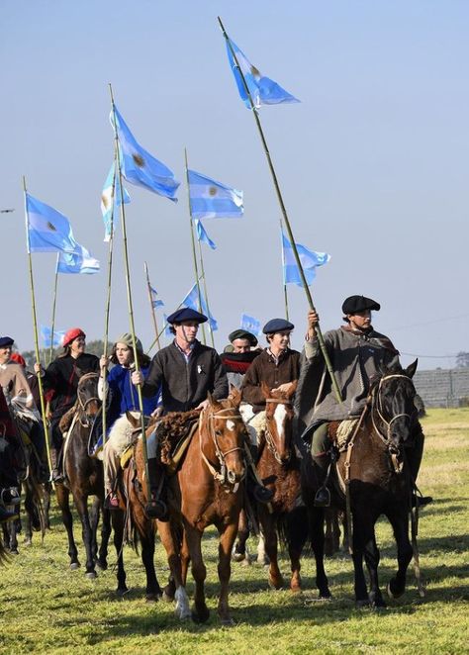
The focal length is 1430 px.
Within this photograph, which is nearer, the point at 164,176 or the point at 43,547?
the point at 164,176

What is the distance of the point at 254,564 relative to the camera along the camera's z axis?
16469 mm

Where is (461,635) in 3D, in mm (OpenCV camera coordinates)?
(1685, 2287, 10617)

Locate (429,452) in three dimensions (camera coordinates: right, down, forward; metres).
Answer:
(4.93, 3.16, 36.12)

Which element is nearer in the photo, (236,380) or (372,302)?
(372,302)

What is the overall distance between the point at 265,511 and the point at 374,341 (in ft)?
7.16

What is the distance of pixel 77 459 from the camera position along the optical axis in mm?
17125

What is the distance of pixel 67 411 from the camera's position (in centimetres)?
1906

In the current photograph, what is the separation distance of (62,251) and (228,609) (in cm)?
903

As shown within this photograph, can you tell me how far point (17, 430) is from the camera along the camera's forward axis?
42.4 ft

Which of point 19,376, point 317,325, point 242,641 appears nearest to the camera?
point 242,641

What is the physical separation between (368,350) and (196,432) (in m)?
1.97

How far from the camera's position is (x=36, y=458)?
18484mm

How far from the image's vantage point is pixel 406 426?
12148mm

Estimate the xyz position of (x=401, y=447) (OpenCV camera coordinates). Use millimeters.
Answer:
(1416, 1021, 12148)

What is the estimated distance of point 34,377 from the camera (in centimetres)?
2111

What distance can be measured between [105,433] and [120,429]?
0.95ft

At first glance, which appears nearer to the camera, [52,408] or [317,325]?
[317,325]

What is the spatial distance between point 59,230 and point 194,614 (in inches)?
354

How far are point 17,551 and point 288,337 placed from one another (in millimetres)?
5227

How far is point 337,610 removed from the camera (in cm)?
1231

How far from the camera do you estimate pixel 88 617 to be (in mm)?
12758

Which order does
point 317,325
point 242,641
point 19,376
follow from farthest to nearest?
point 19,376
point 317,325
point 242,641
